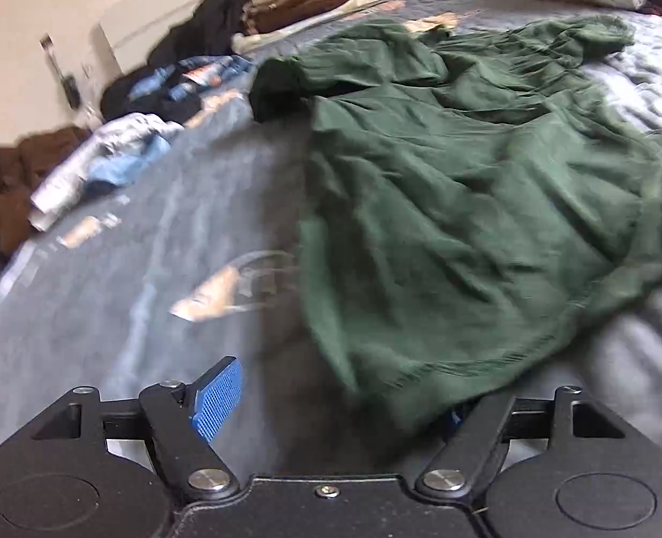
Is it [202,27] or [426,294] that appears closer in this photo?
[426,294]

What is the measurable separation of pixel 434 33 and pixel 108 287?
0.553 m

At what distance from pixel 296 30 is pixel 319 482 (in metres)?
1.430

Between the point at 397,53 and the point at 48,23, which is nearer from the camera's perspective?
the point at 397,53

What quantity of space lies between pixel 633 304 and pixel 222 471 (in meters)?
0.177

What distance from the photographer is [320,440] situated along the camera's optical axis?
15.8 cm

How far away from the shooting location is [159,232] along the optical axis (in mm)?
373

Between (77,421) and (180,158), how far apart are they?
0.516m

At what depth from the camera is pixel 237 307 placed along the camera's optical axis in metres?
0.244

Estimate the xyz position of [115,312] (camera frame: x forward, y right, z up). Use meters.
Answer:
(0.292, -0.176, -0.036)

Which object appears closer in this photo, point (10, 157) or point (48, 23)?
point (10, 157)

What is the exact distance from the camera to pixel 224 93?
827mm

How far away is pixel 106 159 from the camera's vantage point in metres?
0.555

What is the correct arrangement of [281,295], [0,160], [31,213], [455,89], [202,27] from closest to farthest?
[281,295], [455,89], [31,213], [0,160], [202,27]

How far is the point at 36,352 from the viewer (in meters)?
0.298

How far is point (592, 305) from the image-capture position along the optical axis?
0.437ft

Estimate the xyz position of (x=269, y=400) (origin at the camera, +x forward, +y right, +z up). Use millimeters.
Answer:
(183, -29, -63)

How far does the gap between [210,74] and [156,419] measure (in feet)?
3.477

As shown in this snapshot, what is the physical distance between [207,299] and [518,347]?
199mm

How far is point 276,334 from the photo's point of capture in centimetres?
21.6

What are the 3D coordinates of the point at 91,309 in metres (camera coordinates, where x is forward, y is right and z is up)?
(0.311, -0.214, -0.036)

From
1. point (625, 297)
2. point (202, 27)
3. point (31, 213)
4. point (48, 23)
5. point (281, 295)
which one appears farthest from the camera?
point (48, 23)

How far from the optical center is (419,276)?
157 mm
